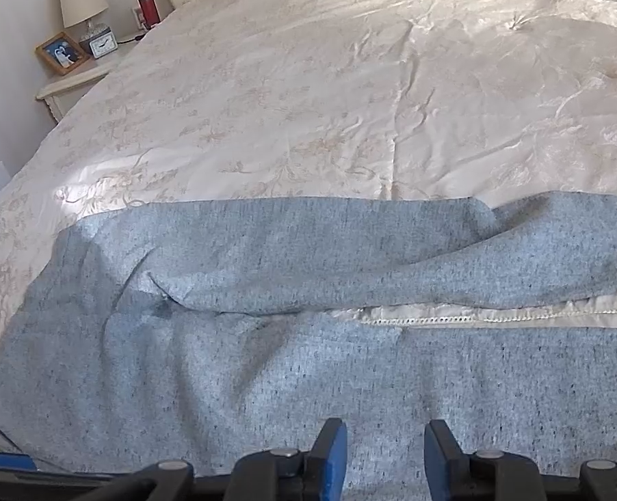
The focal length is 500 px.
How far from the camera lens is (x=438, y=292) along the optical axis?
1.509 feet

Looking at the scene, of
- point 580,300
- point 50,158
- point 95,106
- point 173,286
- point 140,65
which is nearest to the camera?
point 580,300

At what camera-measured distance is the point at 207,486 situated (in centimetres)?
8.5

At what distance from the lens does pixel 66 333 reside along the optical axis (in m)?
0.552

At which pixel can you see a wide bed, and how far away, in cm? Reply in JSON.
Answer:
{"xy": [441, 85], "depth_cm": 79.9}

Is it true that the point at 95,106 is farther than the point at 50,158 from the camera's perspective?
Yes

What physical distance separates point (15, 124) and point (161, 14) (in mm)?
746

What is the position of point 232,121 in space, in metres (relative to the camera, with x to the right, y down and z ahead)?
(-0.138, -0.227, 0.872)

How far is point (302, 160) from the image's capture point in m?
0.703

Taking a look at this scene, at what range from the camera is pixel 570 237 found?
1.520ft

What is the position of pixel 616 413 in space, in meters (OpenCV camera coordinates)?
(0.238, 0.124, 0.329)

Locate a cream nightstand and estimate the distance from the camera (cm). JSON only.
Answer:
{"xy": [72, 85], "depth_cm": 182.5}

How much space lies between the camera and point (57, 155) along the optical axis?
101.6 centimetres

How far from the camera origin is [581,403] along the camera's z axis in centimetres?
34.9

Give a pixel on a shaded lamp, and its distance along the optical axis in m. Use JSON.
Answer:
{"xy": [81, 1], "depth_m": 1.826}

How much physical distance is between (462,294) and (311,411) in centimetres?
17.6

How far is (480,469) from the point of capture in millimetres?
86

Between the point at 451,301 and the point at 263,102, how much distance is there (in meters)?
0.593

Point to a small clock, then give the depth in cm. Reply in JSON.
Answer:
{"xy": [102, 42], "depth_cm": 189.0}

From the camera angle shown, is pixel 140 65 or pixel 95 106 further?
pixel 140 65

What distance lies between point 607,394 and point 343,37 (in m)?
1.008
